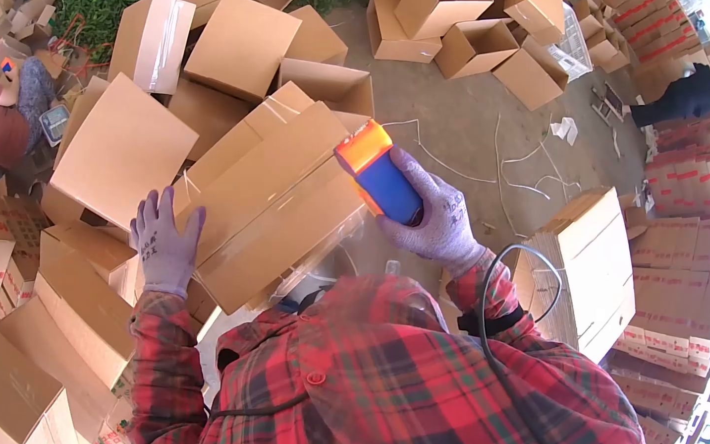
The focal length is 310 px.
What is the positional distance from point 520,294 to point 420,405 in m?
0.821

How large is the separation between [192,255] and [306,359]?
214 mm

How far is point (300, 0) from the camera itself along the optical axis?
4.386 ft

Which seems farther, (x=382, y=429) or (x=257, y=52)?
(x=257, y=52)

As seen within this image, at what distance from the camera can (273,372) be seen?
0.241 m

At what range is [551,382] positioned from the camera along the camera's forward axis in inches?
7.18

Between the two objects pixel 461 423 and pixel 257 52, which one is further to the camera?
pixel 257 52

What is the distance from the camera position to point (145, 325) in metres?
0.275

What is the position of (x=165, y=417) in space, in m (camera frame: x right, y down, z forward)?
(-0.210, 0.225, 0.240)

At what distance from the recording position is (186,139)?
72.4 cm

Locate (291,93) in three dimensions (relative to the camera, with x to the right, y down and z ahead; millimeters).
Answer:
(-173, -356, 779)

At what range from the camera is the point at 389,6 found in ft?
3.871

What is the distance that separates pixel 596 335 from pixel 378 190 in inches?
36.69

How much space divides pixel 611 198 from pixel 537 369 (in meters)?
0.913

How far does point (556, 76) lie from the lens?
1232mm

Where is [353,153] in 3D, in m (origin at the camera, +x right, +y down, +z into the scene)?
(-0.001, -0.075, 0.326)

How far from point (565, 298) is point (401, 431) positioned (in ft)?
2.567

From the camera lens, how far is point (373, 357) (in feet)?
0.808

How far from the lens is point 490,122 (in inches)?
56.26

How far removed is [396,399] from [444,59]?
5.006ft
